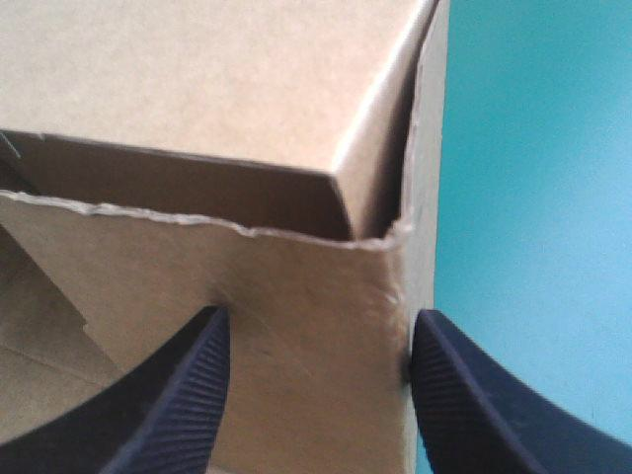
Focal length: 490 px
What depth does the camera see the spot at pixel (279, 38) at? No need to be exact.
~0.11 meters.
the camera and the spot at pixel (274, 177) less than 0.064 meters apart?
No.
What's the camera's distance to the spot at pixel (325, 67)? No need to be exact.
~0.10 meters.
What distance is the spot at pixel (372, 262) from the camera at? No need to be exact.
~0.09 meters.
